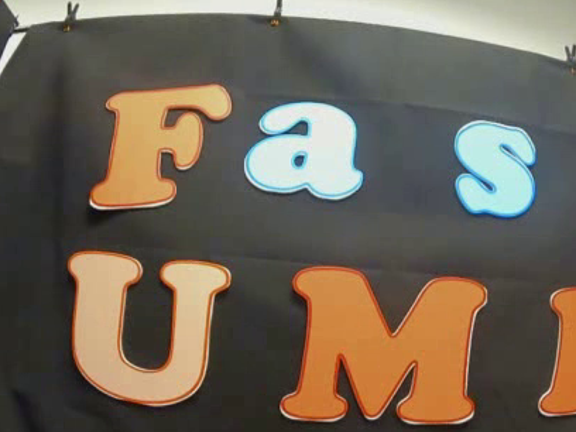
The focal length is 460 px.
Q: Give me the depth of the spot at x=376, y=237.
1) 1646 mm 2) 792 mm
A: 2
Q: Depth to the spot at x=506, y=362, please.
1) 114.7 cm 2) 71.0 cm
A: 2
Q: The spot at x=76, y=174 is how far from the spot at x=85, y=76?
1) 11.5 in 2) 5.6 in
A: 1
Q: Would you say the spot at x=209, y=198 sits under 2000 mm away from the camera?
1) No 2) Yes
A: 2
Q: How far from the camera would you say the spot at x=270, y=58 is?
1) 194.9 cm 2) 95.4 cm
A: 2
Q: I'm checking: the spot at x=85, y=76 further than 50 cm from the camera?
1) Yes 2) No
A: 1
